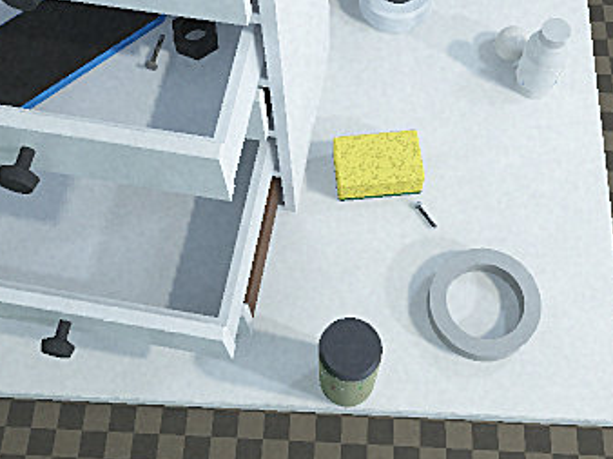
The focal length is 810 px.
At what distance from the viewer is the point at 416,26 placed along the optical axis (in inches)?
36.46

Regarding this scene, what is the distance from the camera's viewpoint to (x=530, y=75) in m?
0.859

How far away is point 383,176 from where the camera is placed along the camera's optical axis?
2.701 feet

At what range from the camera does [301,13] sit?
0.650 m

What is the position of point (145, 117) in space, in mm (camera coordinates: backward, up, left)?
(-599, 84, 120)

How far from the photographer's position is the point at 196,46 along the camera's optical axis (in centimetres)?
60.1

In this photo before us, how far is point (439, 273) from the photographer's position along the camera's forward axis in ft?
2.630

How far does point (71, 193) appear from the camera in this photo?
0.762 metres

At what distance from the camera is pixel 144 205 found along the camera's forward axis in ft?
2.479

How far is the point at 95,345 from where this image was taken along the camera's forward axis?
81.0 cm
